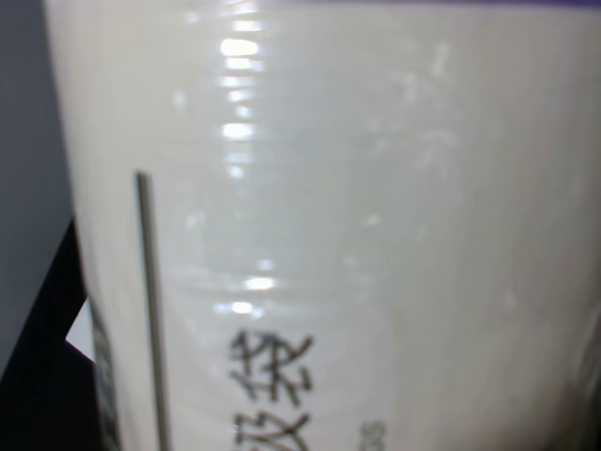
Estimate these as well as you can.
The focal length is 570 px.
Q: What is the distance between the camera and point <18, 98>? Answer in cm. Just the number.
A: 48.8
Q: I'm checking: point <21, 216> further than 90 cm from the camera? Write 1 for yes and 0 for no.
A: 0
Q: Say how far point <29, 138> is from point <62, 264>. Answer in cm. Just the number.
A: 11.2
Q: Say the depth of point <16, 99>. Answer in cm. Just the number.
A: 48.8
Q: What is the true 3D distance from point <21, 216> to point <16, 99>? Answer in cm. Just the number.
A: 10.2
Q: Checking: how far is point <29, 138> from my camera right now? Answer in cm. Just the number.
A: 49.6
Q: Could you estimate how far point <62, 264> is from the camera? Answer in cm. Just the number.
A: 48.8
